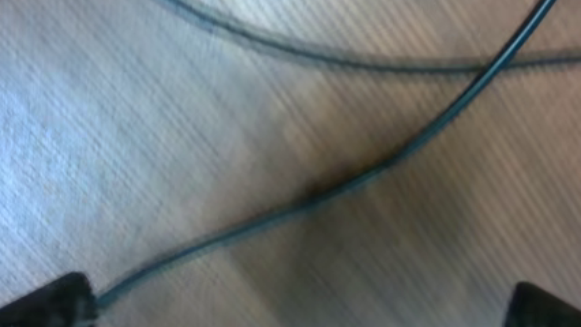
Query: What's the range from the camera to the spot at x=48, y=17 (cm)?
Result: About 12.4 cm.
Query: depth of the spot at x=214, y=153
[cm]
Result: Roughly 13.1 cm from the viewpoint.
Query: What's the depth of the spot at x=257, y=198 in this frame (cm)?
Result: About 13.3 cm.
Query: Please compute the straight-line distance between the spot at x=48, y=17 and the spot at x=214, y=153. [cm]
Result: Roughly 6.0 cm.
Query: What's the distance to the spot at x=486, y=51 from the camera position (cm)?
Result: That's 12.2 cm.
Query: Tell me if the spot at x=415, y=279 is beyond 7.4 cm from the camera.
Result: yes
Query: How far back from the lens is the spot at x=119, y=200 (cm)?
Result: Approximately 13.4 cm.
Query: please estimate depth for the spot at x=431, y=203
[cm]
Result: The depth is 13.1 cm.
